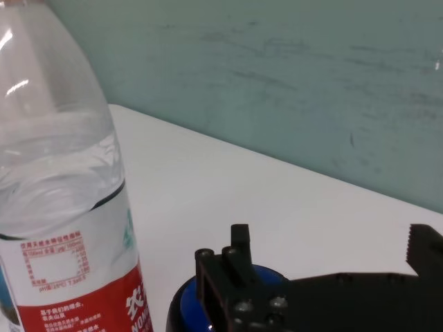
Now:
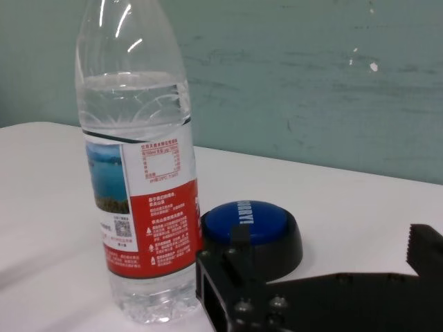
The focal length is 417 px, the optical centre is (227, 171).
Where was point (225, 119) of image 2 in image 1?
[279, 122]
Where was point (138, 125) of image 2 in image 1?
[13, 216]
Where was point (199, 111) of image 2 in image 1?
[250, 110]
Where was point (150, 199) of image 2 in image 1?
[43, 312]
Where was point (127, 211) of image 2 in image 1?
[18, 323]
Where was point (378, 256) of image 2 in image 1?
out of view
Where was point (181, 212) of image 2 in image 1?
[96, 326]
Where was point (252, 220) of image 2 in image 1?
hidden
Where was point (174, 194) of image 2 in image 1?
[80, 304]
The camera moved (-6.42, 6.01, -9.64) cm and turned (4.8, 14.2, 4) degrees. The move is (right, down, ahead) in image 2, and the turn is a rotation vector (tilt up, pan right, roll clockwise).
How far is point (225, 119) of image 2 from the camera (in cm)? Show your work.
In image 1: (279, 122)
Lens distortion: small
With the camera's turn undone = (279, 122) rotated by (-4.8, -14.2, -4) degrees = (173, 157)
Disparity in x = 173 - 225 = -52 px
Pixels from centre = 173 - 227 = -54 px
Depth = (focal length × move right - pixels from centre × move ahead) / disparity = (417 × (-6.42) - (-54) × (-9.64)) / (-52) = (-2677.14 - 520.56) / (-52) = -3197.7 / (-52) = 61.5 cm
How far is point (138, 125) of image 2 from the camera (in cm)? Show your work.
In image 1: (13, 216)
Lens distortion: small
With the camera's turn undone = (13, 216) rotated by (-4.8, -14.2, -4) degrees = (-139, 286)
Disparity in x = -139 - 138 = -277 px
Pixels from centre = -139 - 227 = -366 px
Depth = (focal length × move right - pixels from centre × move ahead) / disparity = (417 × (-6.42) - (-366) × (-9.64)) / (-277) = (-2677.14 - 3528.24) / (-277) = -6205.38 / (-277) = 22.4 cm
